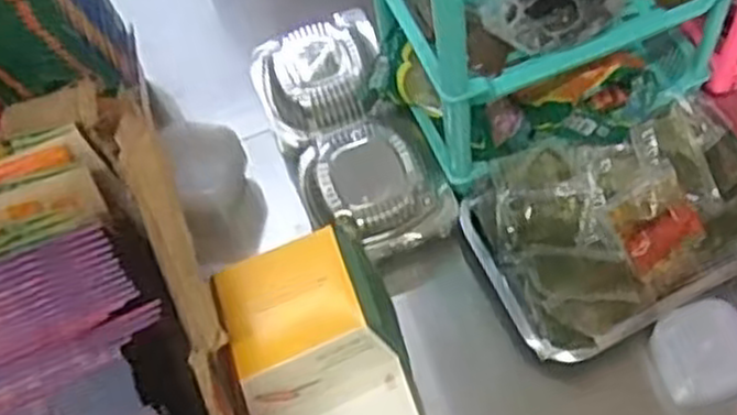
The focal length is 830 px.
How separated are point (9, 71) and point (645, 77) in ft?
1.94

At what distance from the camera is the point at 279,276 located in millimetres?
627

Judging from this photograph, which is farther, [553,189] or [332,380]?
[553,189]

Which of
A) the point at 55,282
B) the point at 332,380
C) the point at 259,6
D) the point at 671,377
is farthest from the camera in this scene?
the point at 259,6

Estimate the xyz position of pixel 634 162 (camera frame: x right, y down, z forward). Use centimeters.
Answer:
(26.4, -4.3, 80.0)

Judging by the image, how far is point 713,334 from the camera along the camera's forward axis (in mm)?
723

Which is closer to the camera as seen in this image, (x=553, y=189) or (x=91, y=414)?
(x=91, y=414)

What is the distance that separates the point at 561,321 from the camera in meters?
0.77

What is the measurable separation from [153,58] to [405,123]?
1.666 feet

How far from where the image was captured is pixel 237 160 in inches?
34.01

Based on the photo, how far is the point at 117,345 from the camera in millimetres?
644

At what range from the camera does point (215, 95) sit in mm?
1212

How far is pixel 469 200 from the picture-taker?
0.80 meters

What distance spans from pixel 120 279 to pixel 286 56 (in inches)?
10.99

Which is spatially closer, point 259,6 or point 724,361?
point 724,361

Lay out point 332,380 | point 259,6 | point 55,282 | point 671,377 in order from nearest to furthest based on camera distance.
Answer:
point 332,380, point 55,282, point 671,377, point 259,6

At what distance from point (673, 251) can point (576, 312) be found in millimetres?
112

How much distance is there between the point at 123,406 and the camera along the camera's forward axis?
62.0 centimetres

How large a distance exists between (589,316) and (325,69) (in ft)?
1.14

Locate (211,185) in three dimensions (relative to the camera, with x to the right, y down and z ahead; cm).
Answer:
(-14.6, -2.3, 85.4)

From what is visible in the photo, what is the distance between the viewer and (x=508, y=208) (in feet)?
2.58

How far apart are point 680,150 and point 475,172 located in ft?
0.70

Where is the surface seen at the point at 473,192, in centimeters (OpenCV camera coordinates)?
(10.0, -1.4, 79.2)
